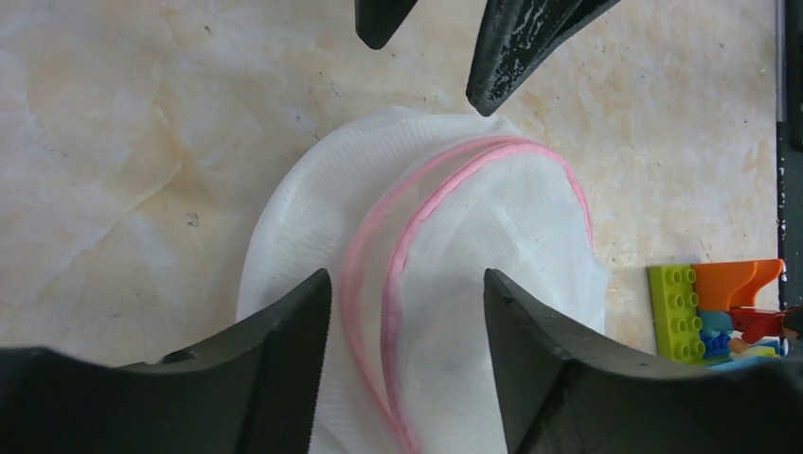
How far left or right of the fingertips is the laundry bag @ (425, 199)?
Answer: right by 0.006 m
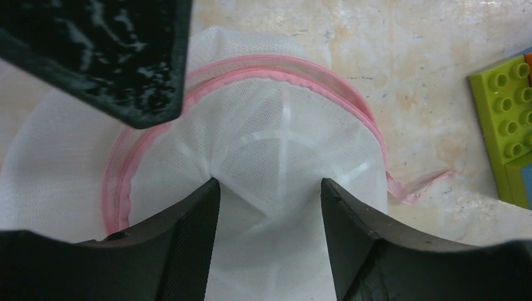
How far left or right of the fingertips is the laundry bag @ (274, 131)?
Answer: right by 0.002 m
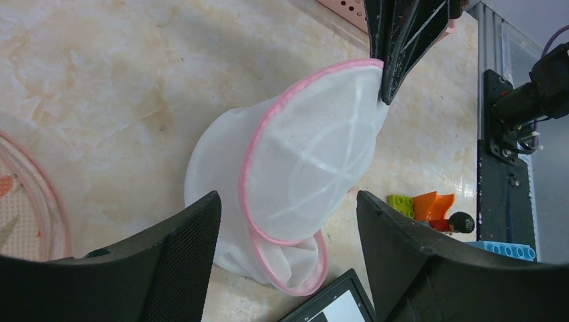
How far left or right of the fingertips is the laundry bag @ (283, 153)?
Answer: left by 0.004 m
